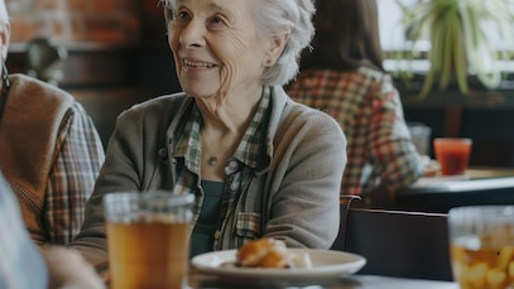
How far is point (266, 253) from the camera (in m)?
1.50
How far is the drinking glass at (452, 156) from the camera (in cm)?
342.4
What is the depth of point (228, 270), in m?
1.50
